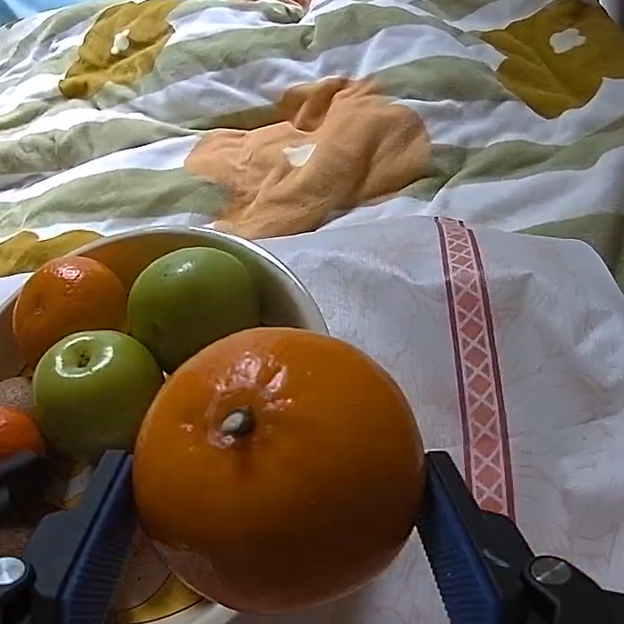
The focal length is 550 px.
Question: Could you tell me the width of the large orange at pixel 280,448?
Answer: 5.5 cm

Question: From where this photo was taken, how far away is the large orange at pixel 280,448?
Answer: 9.0 cm

